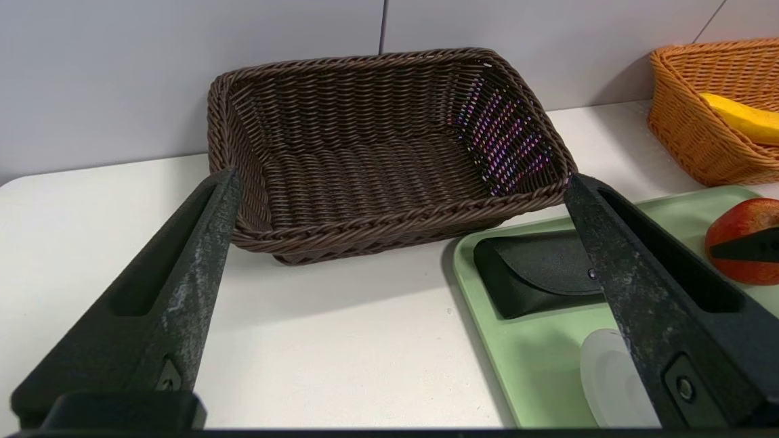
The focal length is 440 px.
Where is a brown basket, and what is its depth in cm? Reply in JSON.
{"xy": [393, 149], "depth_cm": 49.0}
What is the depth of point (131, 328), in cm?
7.0
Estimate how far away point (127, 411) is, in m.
0.057
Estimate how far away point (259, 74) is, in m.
0.406
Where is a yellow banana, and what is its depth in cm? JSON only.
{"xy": [773, 128], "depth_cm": 50.5}
